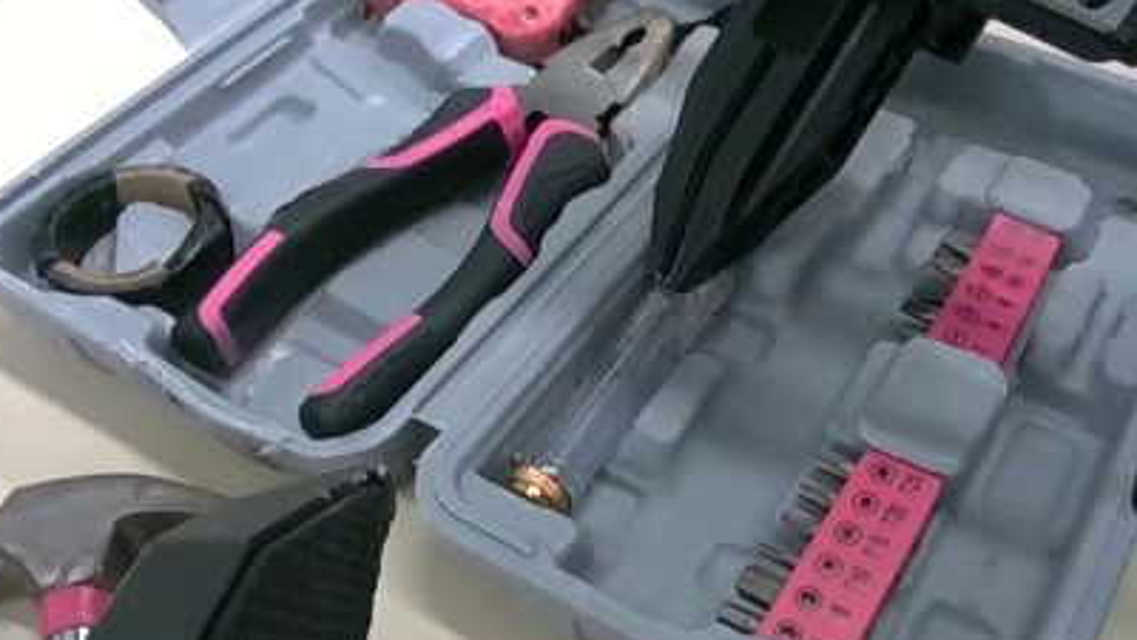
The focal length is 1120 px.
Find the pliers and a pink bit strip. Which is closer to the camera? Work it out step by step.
Pliers: at (544, 135), depth ≈ 26.2 cm
Pink bit strip: at (845, 576), depth ≈ 19.2 cm
Compare the depths: 19.2 < 26.2
Answer: pink bit strip
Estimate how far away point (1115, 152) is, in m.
0.277
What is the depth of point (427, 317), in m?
0.228
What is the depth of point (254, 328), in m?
0.233
